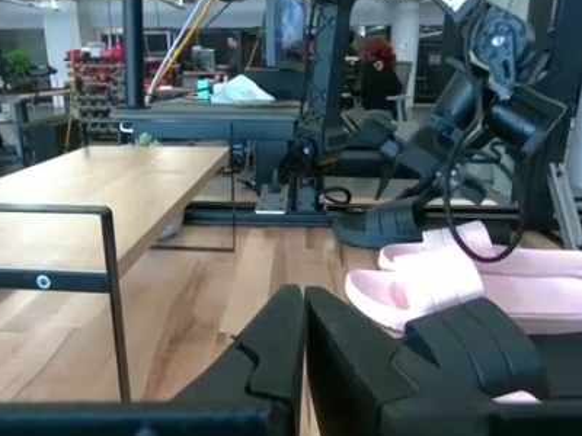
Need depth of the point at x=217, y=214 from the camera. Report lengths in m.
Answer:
around 0.784 metres
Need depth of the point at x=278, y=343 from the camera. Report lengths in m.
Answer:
around 0.074 metres
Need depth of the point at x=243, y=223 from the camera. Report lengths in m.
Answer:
around 0.767 metres
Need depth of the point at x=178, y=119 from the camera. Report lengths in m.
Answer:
around 1.108 metres
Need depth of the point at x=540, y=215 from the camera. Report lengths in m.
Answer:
around 0.779 metres
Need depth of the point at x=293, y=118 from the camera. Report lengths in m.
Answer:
around 1.049 metres
